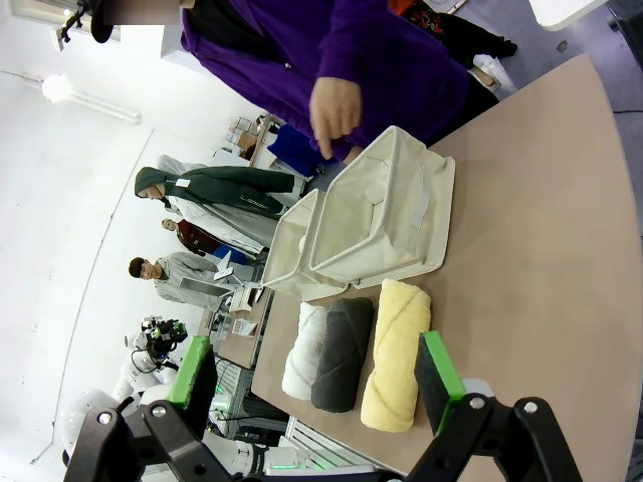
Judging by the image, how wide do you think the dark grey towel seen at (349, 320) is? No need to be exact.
78 mm
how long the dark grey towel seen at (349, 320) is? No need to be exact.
211 mm
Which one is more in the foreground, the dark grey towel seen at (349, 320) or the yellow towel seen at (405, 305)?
the yellow towel
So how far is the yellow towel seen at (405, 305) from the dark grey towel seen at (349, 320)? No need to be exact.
167 mm
